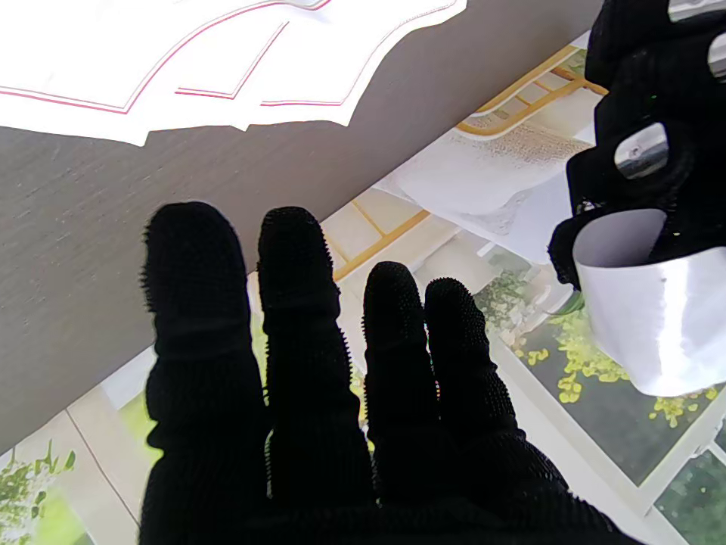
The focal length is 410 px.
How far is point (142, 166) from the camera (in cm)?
22.3
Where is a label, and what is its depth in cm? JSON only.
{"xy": [662, 318], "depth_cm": 8.4}
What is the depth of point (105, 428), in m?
0.417
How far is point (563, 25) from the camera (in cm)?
54.1
